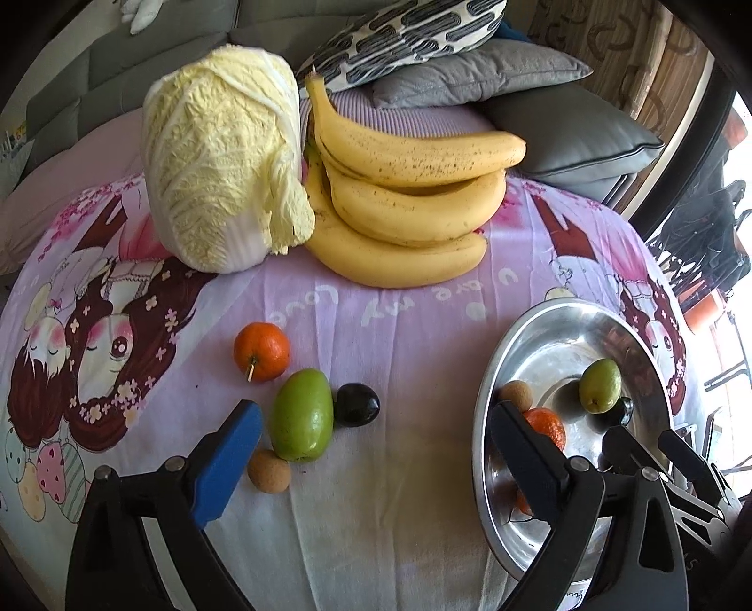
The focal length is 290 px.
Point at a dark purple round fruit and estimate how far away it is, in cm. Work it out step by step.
Position in the image: (356, 404)
Endpoints: (357, 382), (357, 427)
Size in pixels = 427 - 382 = 45 px
Actual size ≈ 2.7 cm
Depth = focal length × actual size / size in pixels = 290 × 2.7 / 45 = 17.4 cm
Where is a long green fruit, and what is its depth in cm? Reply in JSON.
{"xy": [302, 415], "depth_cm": 14.4}
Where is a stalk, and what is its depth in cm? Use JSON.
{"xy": [251, 369], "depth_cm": 15.6}
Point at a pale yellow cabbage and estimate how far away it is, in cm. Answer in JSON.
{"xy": [225, 160], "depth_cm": 11.2}
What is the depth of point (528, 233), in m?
0.282
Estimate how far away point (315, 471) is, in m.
0.158
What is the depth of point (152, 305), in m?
0.192
